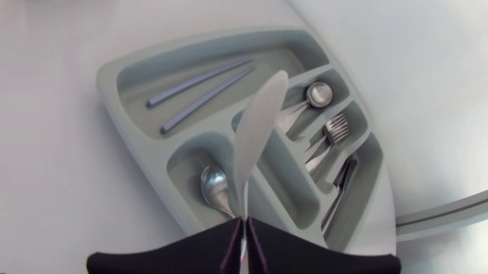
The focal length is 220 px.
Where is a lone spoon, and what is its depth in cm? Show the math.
Position in the image: (215, 185)
Endpoints: (209, 165), (219, 209)
Span in pixels = √((219 - 209)² + (209 - 165)²) = 45 px
Real span ≈ 3.8 cm
Distance = focal length · real span / span in pixels = 220 · 3.8 / 45 = 18.6 cm
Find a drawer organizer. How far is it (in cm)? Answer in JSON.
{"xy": [112, 75], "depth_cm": 13.8}
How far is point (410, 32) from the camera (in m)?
0.38
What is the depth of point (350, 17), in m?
0.46
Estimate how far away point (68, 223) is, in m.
0.12
